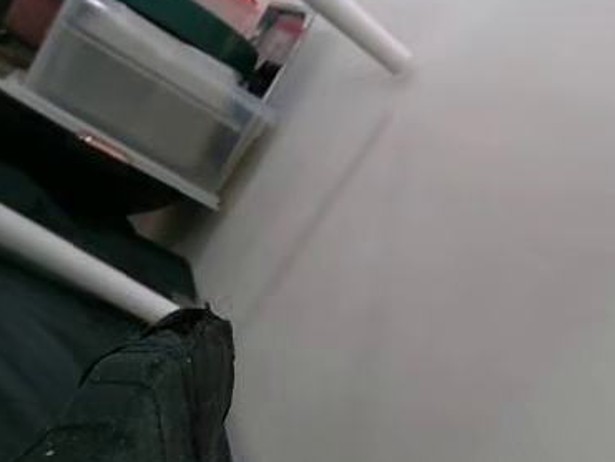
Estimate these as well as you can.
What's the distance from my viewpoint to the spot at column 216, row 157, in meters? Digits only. 0.900
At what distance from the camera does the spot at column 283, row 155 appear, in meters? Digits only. 0.819
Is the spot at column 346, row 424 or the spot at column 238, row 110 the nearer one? spot at column 346, row 424
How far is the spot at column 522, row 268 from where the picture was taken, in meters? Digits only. 0.414
